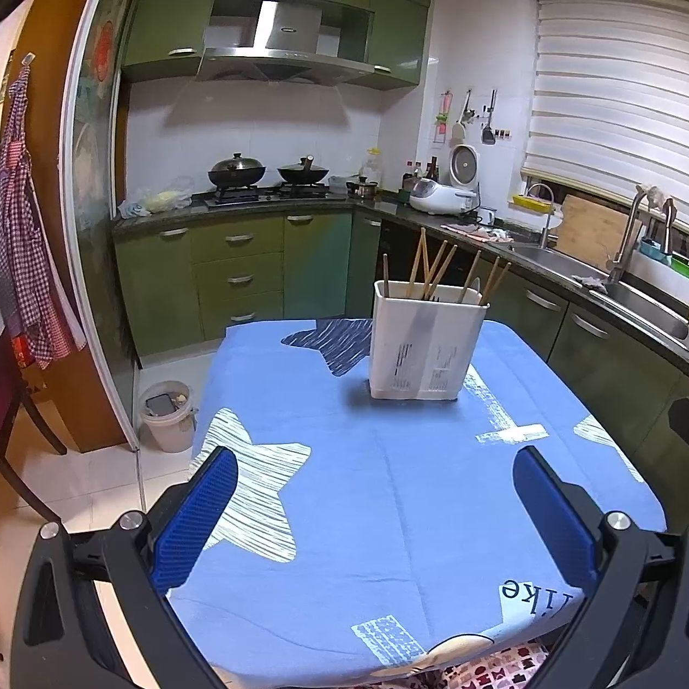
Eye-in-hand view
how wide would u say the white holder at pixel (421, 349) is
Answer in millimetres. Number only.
139
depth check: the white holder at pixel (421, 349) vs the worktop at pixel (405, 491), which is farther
white holder
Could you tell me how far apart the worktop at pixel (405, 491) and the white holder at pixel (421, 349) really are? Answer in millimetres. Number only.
182
